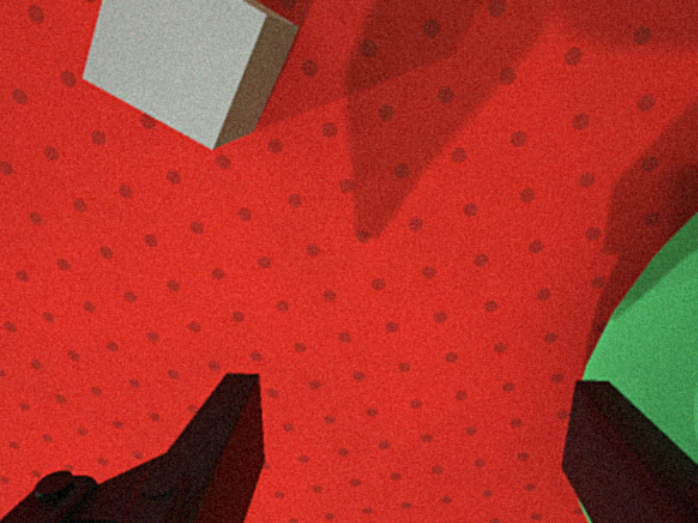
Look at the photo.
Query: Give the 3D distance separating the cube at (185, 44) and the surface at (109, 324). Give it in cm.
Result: The distance is about 11 cm.
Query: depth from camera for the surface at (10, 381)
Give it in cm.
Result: Roughly 19 cm from the viewpoint.
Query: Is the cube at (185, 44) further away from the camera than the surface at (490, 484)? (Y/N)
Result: N
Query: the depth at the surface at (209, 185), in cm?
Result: 15 cm from the camera.
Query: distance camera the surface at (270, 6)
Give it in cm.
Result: The camera is 13 cm from the surface at (270, 6).
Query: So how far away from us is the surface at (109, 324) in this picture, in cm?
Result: Somewhere near 17 cm.
